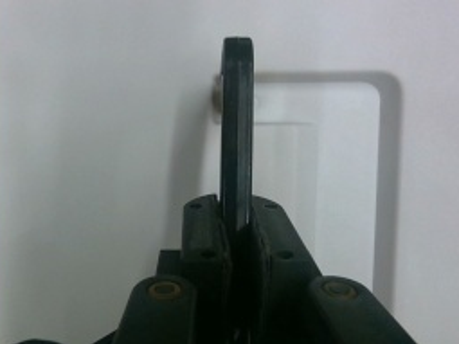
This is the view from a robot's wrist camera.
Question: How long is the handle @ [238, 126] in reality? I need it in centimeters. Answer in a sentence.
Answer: The overall length of the handle @ [238, 126] works out to 4.7 centimeters.

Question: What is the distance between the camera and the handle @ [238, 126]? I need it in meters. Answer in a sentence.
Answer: The distance from the camera to the handle @ [238, 126] is 0.094 meters.

